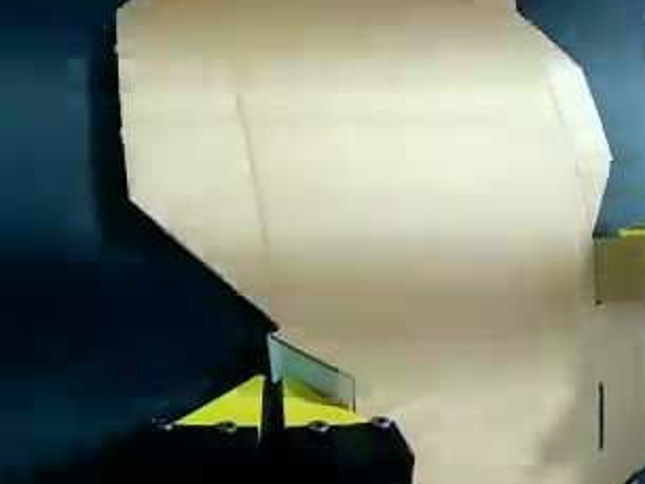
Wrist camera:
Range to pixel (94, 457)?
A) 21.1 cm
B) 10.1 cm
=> B) 10.1 cm
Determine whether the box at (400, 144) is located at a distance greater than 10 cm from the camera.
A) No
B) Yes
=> B) Yes
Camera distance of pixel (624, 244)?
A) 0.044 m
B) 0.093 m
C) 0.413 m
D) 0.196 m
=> D) 0.196 m
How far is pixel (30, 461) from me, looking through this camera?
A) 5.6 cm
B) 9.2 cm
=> B) 9.2 cm
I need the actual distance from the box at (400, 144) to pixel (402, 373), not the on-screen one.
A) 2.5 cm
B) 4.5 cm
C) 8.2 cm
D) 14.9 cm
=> C) 8.2 cm
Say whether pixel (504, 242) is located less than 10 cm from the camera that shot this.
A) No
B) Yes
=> A) No
